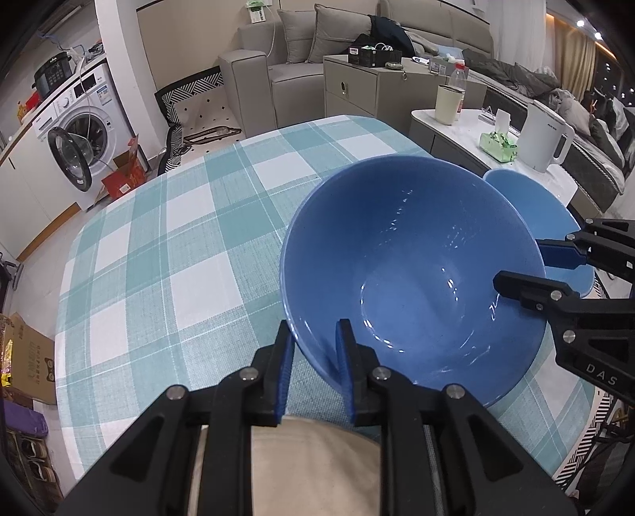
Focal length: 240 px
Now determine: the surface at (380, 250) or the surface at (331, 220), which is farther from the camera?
The surface at (380, 250) sits farther back.

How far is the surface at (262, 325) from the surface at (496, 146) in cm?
Looks like 74.9 centimeters.

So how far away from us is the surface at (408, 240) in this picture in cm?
Looks like 19.0 centimeters.

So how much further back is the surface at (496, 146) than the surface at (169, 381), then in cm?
Depth difference is 31.5 centimeters.

